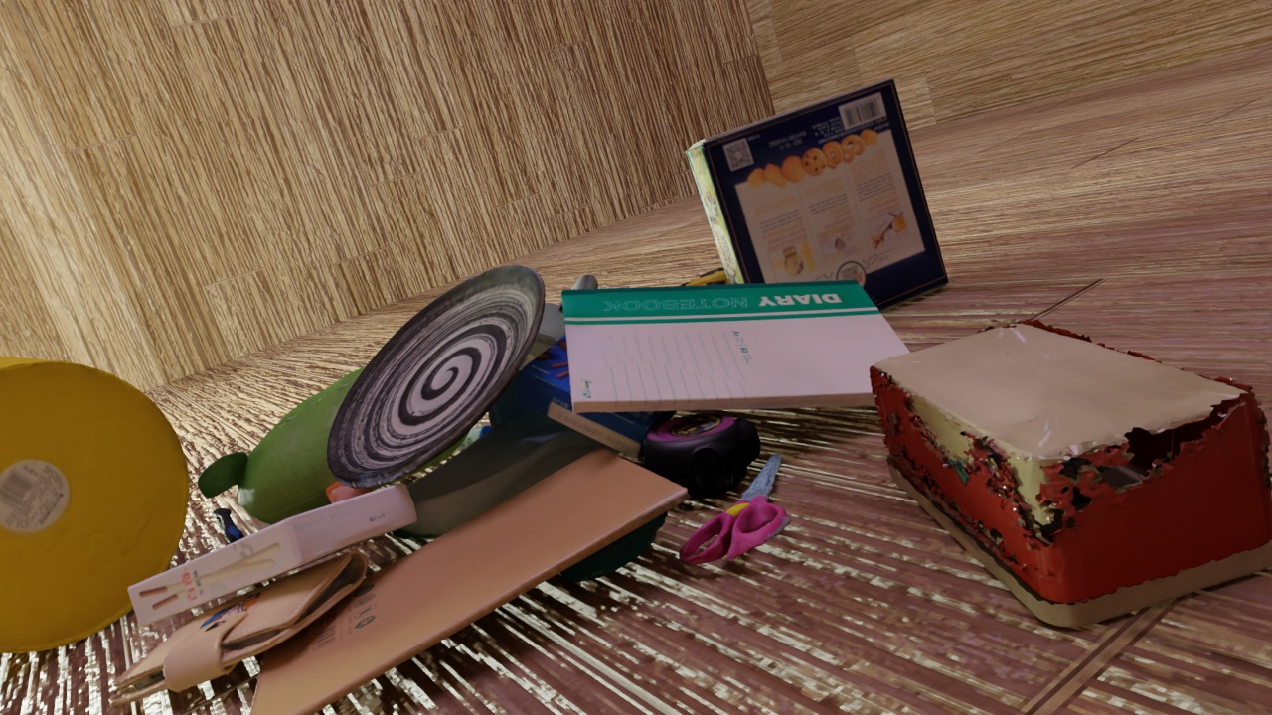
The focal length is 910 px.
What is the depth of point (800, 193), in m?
0.735
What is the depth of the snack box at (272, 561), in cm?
52.2
